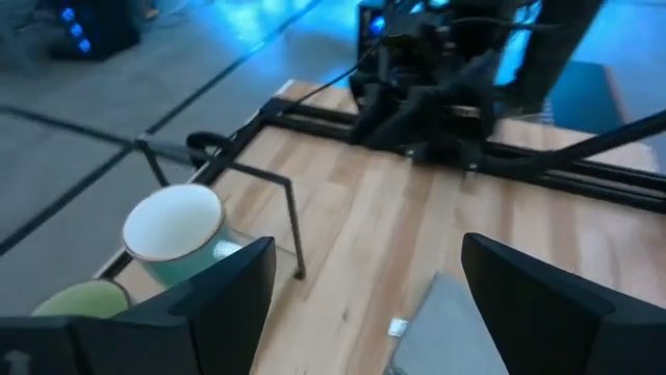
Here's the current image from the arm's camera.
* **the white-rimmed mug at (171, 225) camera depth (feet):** 1.1
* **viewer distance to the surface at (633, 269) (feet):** 1.5
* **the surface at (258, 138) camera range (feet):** 2.3
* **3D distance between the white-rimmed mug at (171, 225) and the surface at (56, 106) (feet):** 8.9
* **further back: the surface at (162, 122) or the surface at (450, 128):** surface at (162, 122)
